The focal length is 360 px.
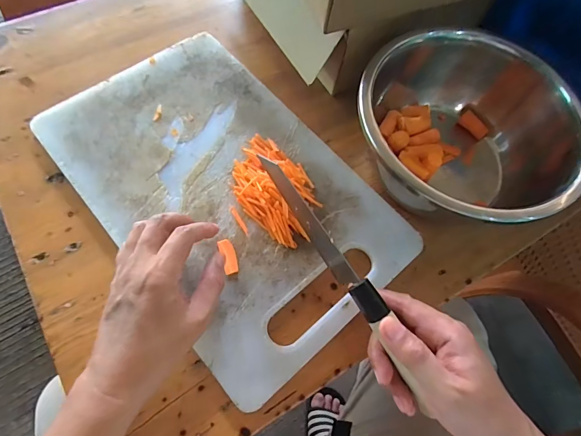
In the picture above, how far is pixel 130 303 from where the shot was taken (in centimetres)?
27.5

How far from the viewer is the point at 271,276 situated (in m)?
0.366

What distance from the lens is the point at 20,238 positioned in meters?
0.375

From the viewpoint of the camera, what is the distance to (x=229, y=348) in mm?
334

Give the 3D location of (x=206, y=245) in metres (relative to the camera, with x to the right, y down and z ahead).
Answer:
(-0.086, 0.028, 0.374)

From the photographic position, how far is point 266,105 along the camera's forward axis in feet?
1.483

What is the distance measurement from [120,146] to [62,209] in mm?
92

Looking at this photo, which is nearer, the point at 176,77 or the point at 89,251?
the point at 89,251

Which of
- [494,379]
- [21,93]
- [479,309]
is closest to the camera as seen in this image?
[494,379]

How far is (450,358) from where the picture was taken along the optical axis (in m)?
0.270

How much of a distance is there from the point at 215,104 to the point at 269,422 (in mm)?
353

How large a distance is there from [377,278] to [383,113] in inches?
8.43

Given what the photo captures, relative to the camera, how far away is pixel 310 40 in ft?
1.359

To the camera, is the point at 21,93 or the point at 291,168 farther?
the point at 21,93

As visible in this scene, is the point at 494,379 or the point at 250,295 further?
the point at 250,295

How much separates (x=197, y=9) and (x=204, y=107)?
198 mm

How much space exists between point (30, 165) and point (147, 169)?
0.131 meters

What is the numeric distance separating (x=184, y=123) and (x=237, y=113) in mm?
64

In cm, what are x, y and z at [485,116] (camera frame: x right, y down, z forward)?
(24.4, -12.7, 45.7)

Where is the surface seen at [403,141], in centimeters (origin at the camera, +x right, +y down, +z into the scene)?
(13.0, -8.8, 42.2)

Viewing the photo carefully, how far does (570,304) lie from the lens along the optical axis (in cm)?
55.9

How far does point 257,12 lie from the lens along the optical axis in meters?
0.493

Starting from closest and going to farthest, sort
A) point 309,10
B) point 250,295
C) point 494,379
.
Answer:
point 494,379 < point 250,295 < point 309,10
